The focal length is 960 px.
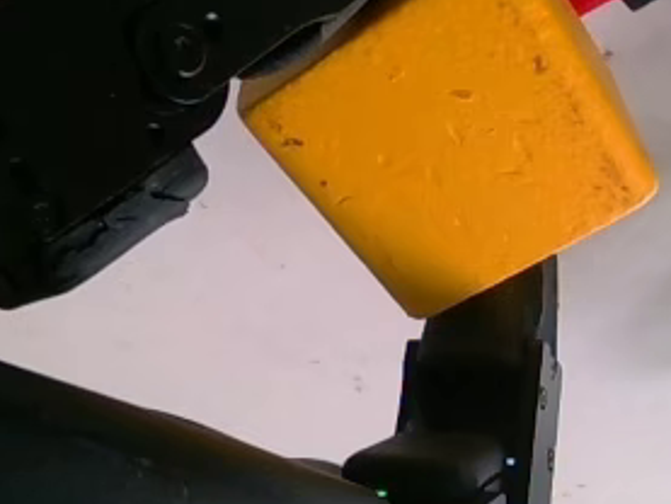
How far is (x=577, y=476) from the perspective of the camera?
373 millimetres

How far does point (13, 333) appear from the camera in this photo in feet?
1.173

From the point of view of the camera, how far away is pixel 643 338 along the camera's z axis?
31.4cm

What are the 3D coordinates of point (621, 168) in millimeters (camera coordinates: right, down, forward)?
(38, -11, 129)

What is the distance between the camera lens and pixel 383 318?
0.325 meters

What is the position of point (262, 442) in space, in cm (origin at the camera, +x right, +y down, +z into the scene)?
(-3.0, 7.8, 38.9)

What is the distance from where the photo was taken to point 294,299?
0.323 metres

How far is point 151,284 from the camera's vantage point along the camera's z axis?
1.075 ft

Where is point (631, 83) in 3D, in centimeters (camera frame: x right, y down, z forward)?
(7.6, -4.3, 24.5)

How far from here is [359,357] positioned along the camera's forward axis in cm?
34.0

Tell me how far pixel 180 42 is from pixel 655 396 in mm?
281

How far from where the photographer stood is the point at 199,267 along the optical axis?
0.318 meters

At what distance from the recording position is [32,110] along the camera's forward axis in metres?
0.086
